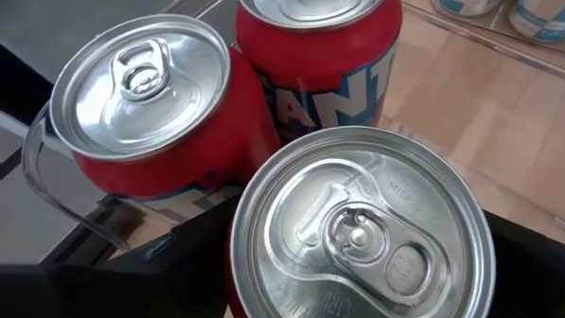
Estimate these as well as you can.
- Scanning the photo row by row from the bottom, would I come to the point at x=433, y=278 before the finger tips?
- Yes.
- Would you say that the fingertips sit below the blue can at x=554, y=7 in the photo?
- Yes.
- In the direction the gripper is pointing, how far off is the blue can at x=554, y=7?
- 13.7 centimetres.
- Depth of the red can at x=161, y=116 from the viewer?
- 8.6 centimetres.
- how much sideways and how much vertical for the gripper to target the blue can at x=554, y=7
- Right 16.2 centimetres; up 8.2 centimetres.
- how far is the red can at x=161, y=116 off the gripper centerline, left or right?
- Left 5.1 centimetres.
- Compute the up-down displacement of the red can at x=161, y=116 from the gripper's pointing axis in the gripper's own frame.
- Up 3.7 centimetres.
